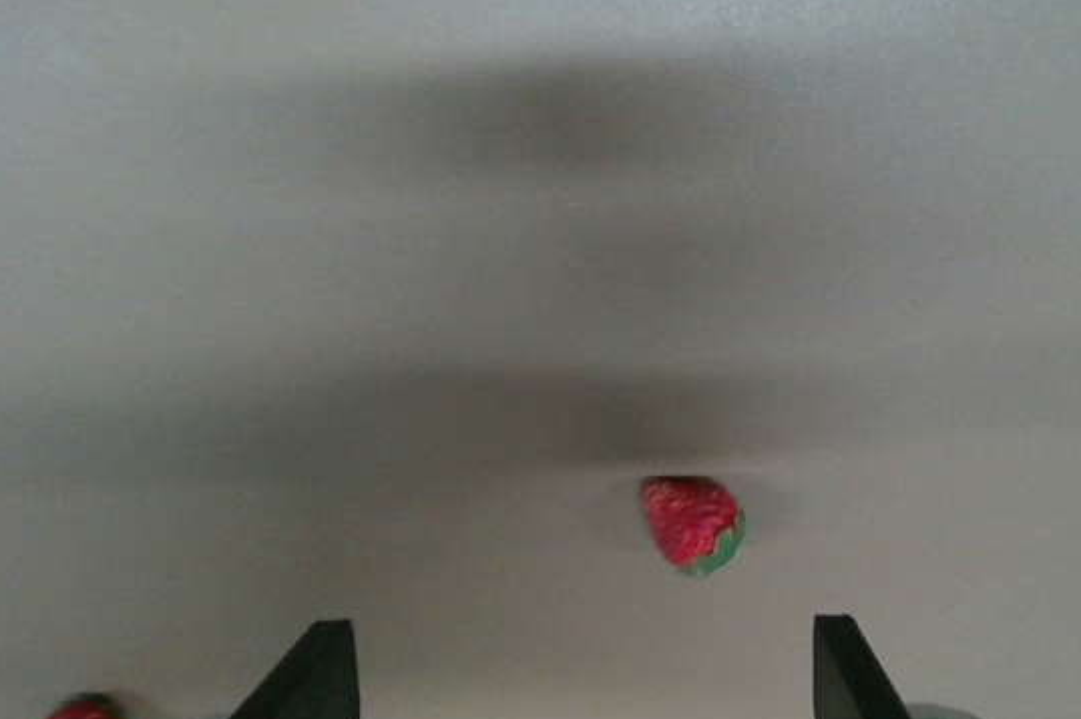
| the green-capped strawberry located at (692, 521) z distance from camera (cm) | 27 |
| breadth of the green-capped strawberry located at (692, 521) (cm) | 4 |
